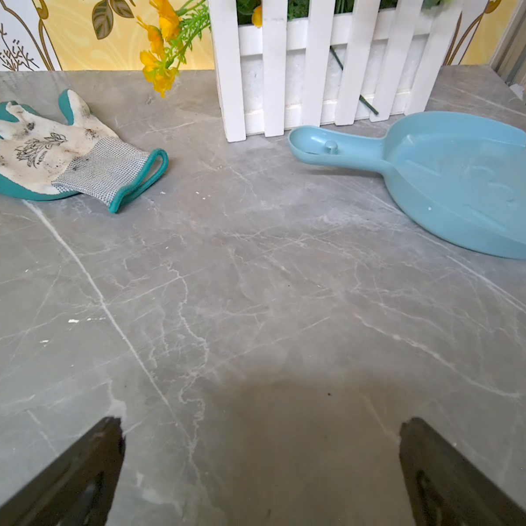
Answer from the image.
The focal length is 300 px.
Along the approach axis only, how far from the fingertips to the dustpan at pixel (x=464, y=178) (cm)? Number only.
17.9

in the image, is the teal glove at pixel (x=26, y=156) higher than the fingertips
yes

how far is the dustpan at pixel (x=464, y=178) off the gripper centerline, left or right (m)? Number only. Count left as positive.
-0.164

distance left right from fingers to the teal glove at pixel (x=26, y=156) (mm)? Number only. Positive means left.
+204

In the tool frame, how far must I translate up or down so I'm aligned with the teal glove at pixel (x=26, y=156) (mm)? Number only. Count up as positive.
+51

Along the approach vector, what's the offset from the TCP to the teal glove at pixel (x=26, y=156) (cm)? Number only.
20.8

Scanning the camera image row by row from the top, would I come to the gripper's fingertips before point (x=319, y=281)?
no

